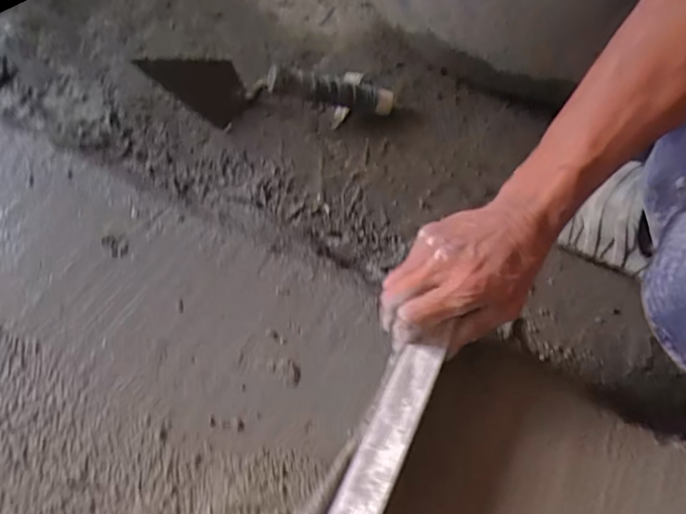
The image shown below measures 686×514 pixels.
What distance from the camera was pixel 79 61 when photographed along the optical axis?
0.653 metres

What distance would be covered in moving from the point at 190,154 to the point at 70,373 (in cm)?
27.5

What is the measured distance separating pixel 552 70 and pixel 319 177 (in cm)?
26.4

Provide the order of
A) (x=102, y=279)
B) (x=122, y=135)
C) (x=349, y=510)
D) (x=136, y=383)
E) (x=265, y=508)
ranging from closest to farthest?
1. (x=349, y=510)
2. (x=265, y=508)
3. (x=136, y=383)
4. (x=102, y=279)
5. (x=122, y=135)

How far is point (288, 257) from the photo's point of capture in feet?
1.496

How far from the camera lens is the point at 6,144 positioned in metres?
0.492

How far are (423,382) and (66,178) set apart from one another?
362 mm

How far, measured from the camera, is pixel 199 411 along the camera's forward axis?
1.271ft

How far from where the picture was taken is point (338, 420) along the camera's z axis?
0.392m

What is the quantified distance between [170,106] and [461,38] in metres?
0.330

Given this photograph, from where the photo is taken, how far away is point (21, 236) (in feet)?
1.477

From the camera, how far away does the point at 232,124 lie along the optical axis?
0.613 metres

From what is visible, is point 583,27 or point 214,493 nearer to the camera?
point 214,493

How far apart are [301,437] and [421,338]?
0.375 feet

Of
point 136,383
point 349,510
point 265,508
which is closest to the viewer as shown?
point 349,510

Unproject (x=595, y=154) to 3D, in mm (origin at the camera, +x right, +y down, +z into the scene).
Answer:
(168, -68, 351)

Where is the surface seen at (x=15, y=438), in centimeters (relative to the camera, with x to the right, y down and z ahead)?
(-23.0, 12.8, 37.1)

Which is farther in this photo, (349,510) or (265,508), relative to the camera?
(265,508)

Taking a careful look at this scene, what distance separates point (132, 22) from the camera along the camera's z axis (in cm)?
69.7

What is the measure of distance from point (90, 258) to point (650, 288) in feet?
1.429

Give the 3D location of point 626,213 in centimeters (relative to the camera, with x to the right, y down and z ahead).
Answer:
(26.8, -4.2, 50.1)

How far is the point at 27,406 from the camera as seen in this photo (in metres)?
0.381

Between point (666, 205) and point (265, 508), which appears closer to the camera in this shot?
point (265, 508)
